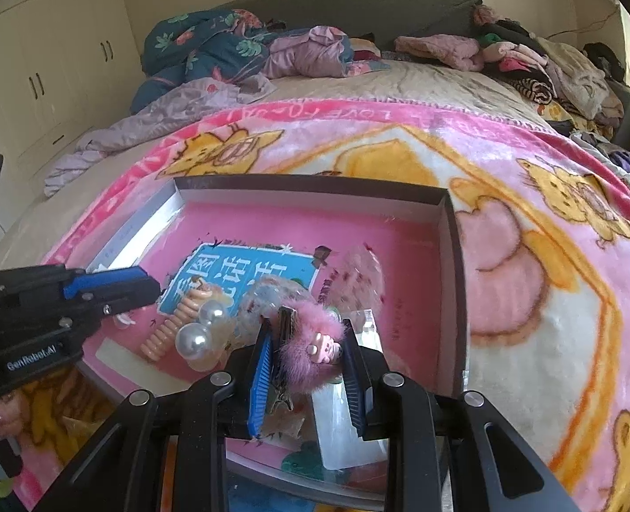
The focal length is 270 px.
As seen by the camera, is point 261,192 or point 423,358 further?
point 261,192

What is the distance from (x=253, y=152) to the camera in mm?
386

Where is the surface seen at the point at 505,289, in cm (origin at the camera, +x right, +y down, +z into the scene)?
(15.0, 2.6, 17.4)

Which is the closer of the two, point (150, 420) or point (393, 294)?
point (150, 420)

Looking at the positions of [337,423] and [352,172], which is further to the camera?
[352,172]

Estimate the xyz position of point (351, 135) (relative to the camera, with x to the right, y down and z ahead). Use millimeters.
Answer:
(57, -184, 384)

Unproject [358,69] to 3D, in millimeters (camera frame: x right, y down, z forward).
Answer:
(180, -741, 887)

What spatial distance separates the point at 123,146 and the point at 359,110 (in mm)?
734

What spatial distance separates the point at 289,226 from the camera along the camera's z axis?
0.248 metres

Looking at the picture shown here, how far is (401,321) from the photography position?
17.0 cm

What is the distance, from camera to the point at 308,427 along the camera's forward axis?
0.123m

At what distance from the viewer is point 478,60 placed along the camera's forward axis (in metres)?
0.972

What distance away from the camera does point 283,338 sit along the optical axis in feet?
0.332

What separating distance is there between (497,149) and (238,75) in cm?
99.2

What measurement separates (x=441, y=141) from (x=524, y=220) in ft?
0.648

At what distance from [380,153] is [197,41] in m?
1.121

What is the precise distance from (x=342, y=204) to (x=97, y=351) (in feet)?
0.861

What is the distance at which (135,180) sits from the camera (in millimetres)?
399

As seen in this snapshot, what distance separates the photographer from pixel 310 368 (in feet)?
0.303

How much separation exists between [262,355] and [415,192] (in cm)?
18.9

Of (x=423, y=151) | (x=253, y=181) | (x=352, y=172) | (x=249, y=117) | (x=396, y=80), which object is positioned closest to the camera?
(x=253, y=181)

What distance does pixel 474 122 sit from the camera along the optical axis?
423 millimetres

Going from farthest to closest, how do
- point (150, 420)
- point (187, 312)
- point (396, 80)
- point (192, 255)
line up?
point (396, 80), point (192, 255), point (187, 312), point (150, 420)
